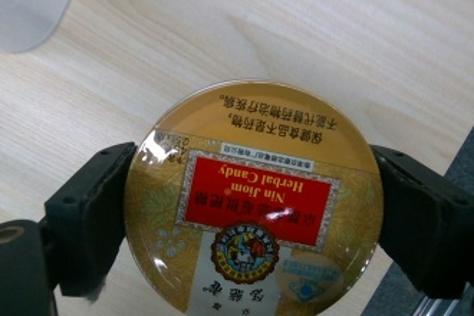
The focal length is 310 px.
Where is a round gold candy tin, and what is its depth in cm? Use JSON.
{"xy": [253, 196], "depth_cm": 7.2}
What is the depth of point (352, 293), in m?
0.177
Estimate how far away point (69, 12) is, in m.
0.165
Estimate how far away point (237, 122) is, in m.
0.070
